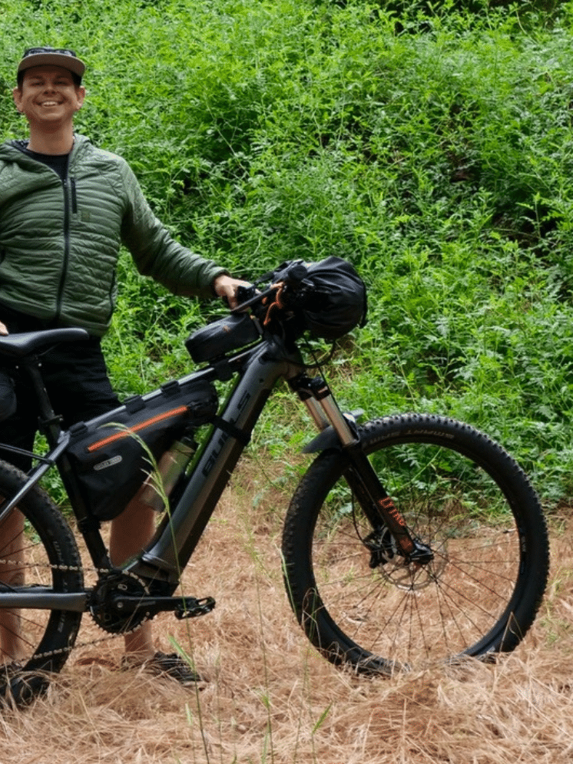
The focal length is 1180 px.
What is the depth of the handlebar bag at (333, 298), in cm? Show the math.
Opposite edges: (331, 255), (331, 340)
Physical size ≈ 24.6 cm
Size in pixels = 340 − 255 = 85 px
Distance from the camera = focal length × physical size ÷ size in pixels = 1180 × 24.6 ÷ 85 = 341.5 cm
